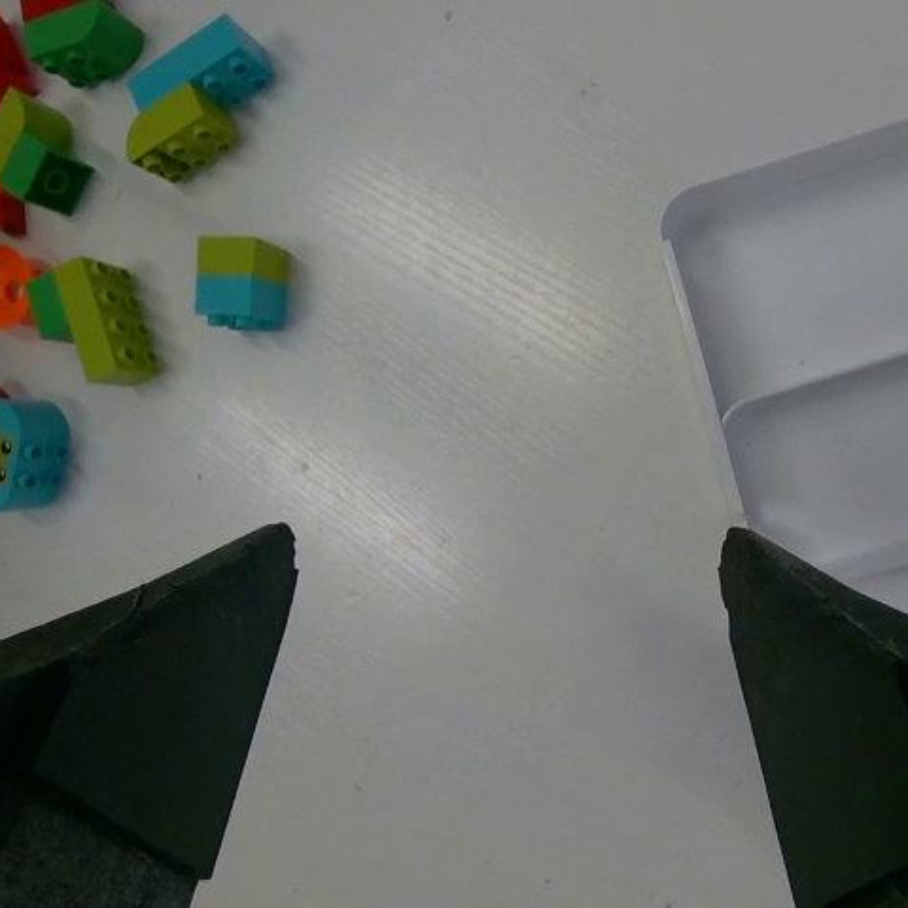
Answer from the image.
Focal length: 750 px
Question: Test item: indicate whether the tray seen at [897, 244] is located left or right of the gripper.
Answer: Right.

Question: Determine the axial distance between the fingertips and the cyan face brick seen at [8, 454]. Answer in cm. Round it. Don't use digits.
Answer: Sixteen centimetres.

Question: Should the hand be moved left or right to match up with the cyan face brick seen at [8, 454]?
Answer: Left.

